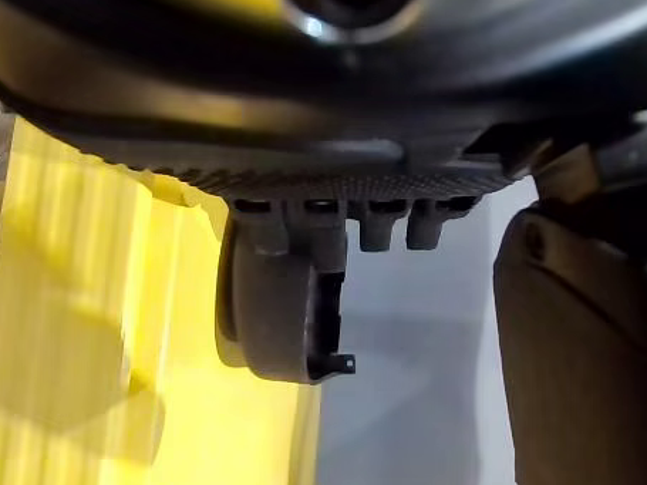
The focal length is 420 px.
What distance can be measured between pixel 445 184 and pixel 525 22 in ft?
0.112

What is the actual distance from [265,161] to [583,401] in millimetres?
60

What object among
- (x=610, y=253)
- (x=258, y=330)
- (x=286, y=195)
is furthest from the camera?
(x=258, y=330)

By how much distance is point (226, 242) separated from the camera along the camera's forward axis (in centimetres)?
16.9

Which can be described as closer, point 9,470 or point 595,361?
point 595,361

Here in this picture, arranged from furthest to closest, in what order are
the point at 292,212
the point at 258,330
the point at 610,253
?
the point at 258,330 > the point at 292,212 > the point at 610,253

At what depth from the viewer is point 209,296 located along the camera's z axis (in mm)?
163

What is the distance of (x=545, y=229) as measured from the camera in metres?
0.070

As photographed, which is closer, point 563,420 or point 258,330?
point 563,420

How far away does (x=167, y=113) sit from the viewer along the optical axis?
0.182ft

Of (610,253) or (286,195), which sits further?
(286,195)

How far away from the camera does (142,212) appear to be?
5.05 inches

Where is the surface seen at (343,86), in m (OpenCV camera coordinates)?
(0.002, -0.018, 0.051)

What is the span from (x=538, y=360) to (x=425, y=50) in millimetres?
55

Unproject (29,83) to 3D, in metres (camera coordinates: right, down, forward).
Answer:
(-0.035, -0.019, 0.055)

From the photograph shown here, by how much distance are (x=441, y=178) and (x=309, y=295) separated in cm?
9.5

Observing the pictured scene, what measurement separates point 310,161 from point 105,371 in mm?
97

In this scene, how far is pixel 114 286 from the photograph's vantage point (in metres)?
0.124

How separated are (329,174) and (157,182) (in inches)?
3.14

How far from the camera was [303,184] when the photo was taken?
0.076m

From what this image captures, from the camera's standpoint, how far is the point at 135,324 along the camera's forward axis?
12.7cm

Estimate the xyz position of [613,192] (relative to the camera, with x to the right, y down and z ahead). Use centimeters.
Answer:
(4.3, -0.7, 6.1)

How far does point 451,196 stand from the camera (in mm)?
86
